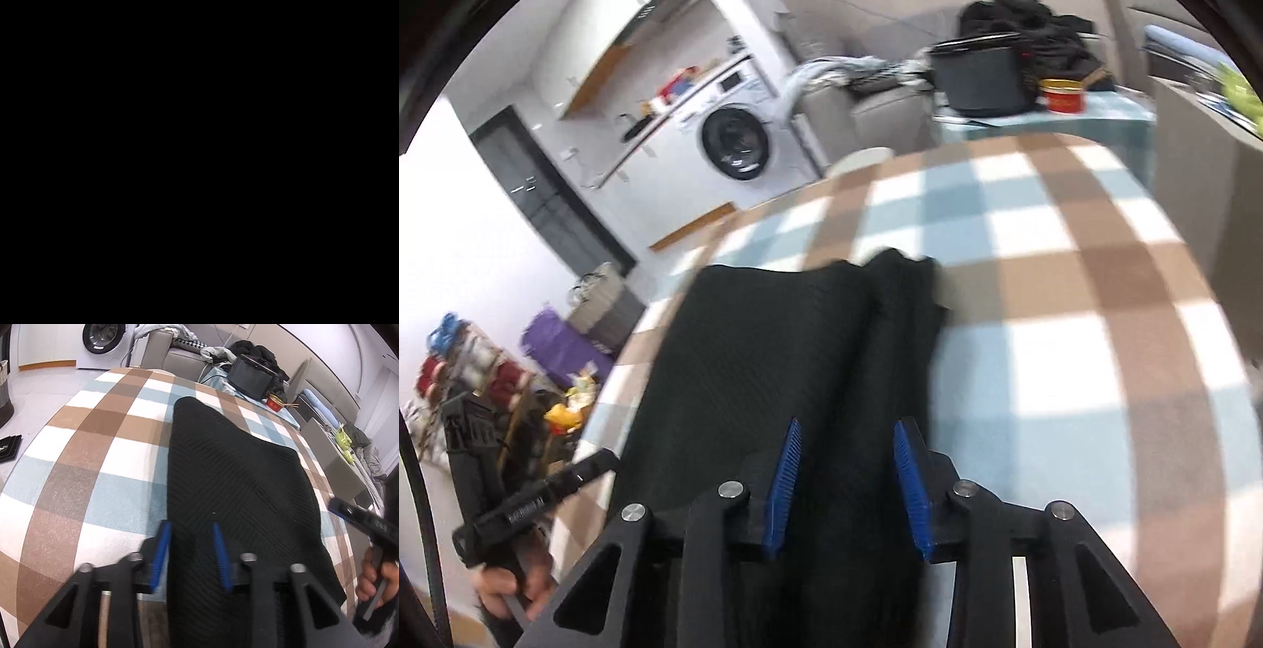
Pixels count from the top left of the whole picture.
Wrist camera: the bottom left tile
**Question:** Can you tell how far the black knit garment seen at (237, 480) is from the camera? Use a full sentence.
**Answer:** From the lens, the black knit garment seen at (237, 480) is about 22.0cm away.

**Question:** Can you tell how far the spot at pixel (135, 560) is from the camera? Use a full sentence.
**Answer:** From the lens, the spot at pixel (135, 560) is about 7.1cm away.

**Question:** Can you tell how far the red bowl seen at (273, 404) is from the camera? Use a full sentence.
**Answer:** From the lens, the red bowl seen at (273, 404) is about 99.7cm away.

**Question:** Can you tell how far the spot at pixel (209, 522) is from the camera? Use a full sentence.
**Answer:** From the lens, the spot at pixel (209, 522) is about 16.6cm away.

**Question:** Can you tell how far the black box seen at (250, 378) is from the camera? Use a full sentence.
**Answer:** From the lens, the black box seen at (250, 378) is about 83.6cm away.

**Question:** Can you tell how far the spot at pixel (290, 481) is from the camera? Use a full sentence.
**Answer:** From the lens, the spot at pixel (290, 481) is about 28.4cm away.

